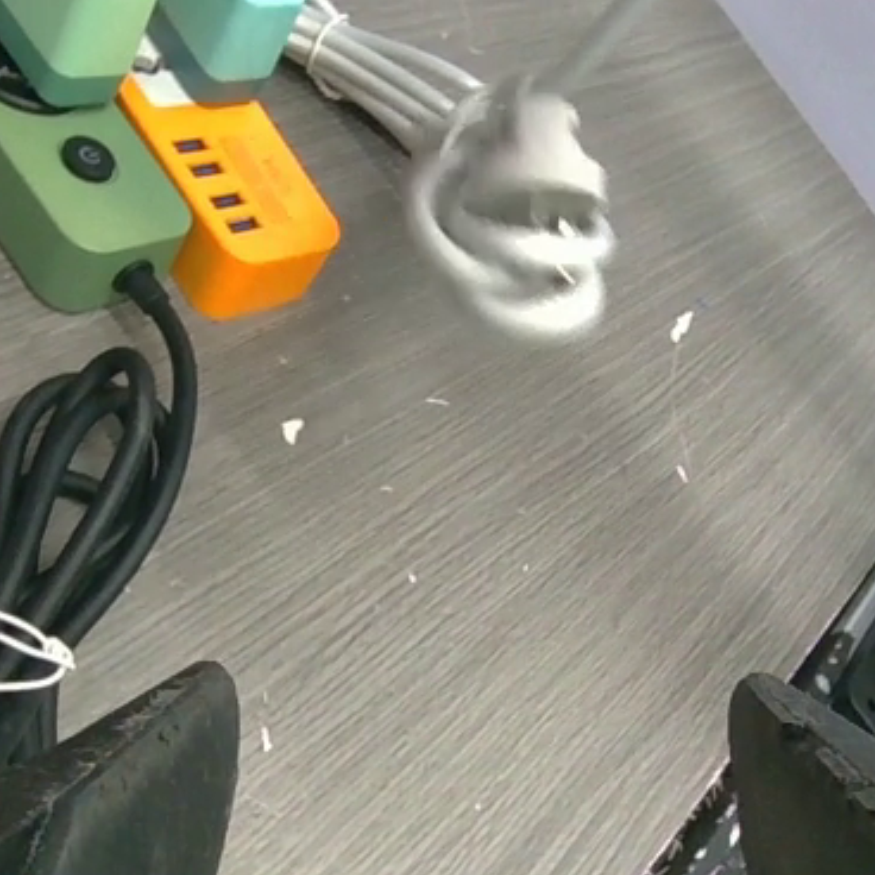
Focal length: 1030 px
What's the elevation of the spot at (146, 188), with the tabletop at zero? 1.2 inches
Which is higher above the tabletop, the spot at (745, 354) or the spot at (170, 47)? the spot at (170, 47)
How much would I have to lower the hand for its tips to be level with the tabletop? 5.9 inches
